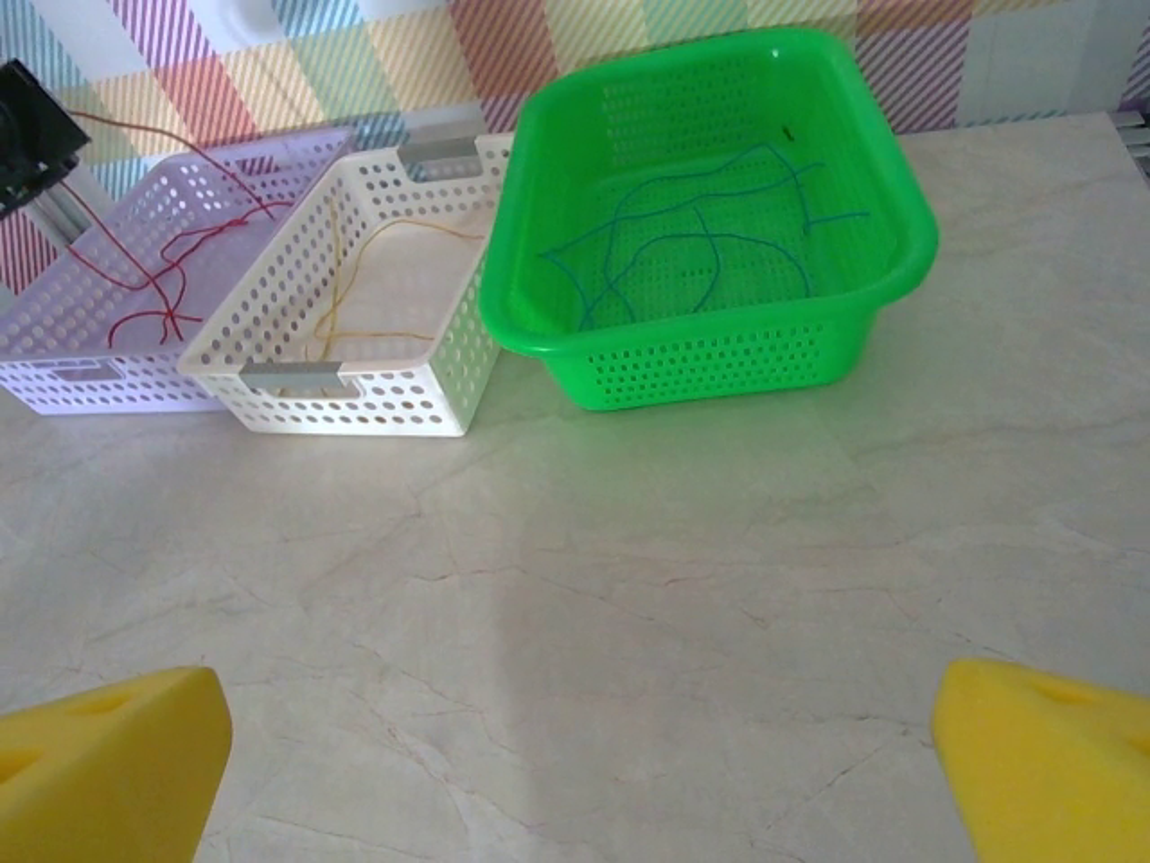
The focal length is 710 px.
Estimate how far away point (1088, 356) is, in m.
0.421
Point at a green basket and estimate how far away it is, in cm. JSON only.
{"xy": [712, 220], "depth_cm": 59.1}
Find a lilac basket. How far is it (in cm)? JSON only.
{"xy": [61, 367], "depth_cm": 56.2}
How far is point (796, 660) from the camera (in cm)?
34.4
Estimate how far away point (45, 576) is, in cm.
50.9
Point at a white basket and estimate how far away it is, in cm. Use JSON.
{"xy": [381, 385], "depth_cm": 46.7}
